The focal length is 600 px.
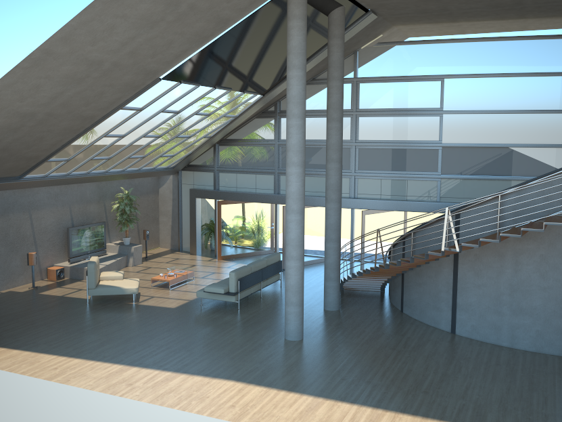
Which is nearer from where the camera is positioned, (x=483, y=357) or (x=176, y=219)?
(x=483, y=357)

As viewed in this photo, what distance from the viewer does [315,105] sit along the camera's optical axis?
18.0 m

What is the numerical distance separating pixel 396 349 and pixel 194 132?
911 cm

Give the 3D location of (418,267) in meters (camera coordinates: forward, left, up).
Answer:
(13.04, -2.98, -1.22)

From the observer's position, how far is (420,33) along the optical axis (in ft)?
58.2

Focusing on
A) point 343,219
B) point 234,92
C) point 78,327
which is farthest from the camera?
point 343,219

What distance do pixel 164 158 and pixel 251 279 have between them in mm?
6093

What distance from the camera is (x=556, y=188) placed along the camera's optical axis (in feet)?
36.0

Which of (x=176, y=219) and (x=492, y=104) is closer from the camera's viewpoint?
(x=492, y=104)

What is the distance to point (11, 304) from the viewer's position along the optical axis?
14.4 metres

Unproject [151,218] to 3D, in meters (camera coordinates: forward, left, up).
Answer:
(21.47, 4.63, -0.27)

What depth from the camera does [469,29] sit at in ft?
55.9

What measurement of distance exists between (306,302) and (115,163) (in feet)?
22.2

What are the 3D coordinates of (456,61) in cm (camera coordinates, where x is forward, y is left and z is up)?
(1634, -478, 406)

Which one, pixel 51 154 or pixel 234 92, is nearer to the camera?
pixel 51 154

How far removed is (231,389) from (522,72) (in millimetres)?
11479

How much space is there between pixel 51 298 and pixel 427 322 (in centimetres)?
911

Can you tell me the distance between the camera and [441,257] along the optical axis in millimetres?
12178

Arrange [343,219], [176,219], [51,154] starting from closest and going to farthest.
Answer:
[51,154]
[176,219]
[343,219]

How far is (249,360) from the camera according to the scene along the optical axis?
35.9ft

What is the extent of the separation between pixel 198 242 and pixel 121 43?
11.0 meters

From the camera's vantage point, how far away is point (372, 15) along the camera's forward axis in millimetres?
14672

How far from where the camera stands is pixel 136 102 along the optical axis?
1322cm
